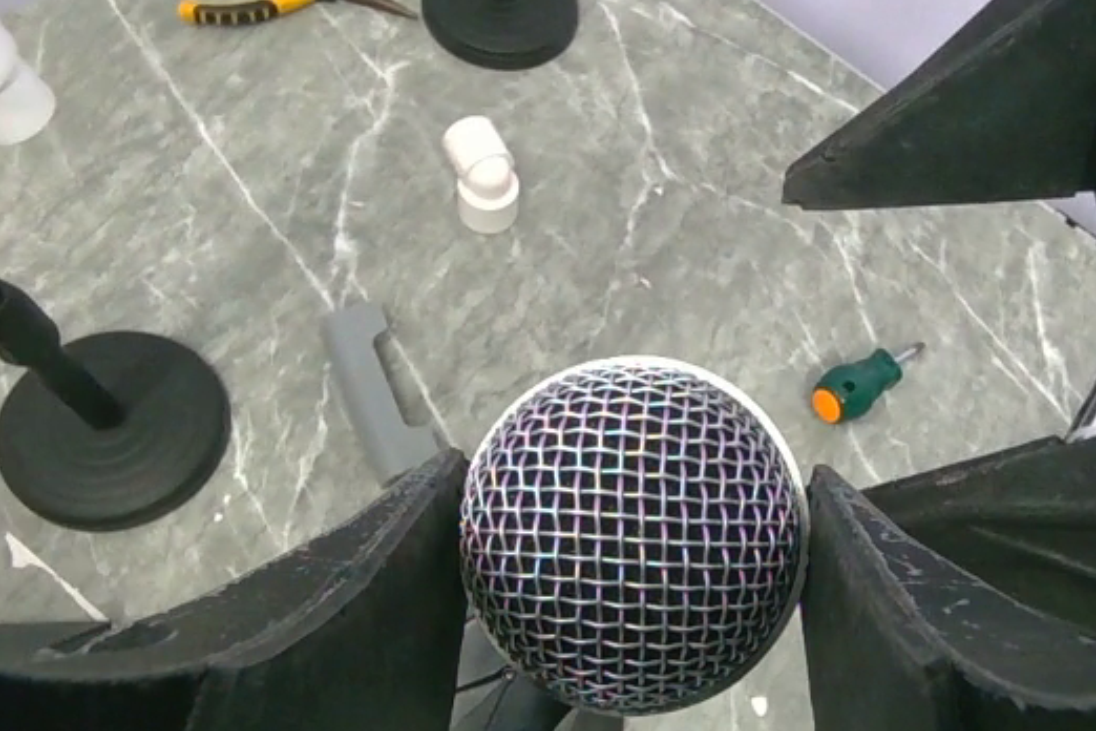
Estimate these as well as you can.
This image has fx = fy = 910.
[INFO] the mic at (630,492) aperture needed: 47 mm.
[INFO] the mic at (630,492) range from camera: 118 mm.
